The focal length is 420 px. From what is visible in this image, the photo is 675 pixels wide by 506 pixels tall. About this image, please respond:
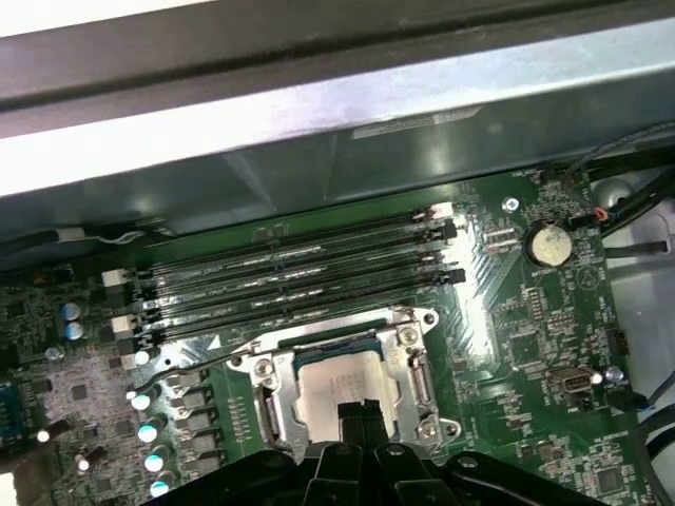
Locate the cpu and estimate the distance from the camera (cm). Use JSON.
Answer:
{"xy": [341, 381], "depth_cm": 19.3}

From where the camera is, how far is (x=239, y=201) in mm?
152

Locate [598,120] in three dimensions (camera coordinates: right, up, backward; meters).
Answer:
(0.090, 0.047, -0.141)

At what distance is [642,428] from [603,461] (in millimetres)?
30

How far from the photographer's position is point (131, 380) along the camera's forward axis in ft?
0.64

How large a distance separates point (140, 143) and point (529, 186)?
19.9 cm

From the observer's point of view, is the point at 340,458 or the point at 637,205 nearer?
the point at 340,458

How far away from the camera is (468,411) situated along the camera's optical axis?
0.20 m

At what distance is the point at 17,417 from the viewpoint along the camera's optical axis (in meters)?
0.19

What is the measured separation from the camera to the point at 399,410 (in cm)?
19.5

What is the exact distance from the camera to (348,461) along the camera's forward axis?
10.2 centimetres

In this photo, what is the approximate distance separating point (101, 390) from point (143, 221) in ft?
0.30

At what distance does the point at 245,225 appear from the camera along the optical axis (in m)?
0.20

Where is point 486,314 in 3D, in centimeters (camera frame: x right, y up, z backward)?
(7.5, -2.8, -20.6)

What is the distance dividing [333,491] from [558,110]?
0.371 ft

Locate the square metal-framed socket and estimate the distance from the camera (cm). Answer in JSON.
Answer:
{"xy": [419, 372], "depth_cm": 19.7}

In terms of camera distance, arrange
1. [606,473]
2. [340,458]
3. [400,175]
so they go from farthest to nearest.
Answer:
[606,473], [400,175], [340,458]

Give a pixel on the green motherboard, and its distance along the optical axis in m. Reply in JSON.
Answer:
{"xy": [527, 315], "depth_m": 0.207}

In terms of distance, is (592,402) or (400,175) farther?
(592,402)

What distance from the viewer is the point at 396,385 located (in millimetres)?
196
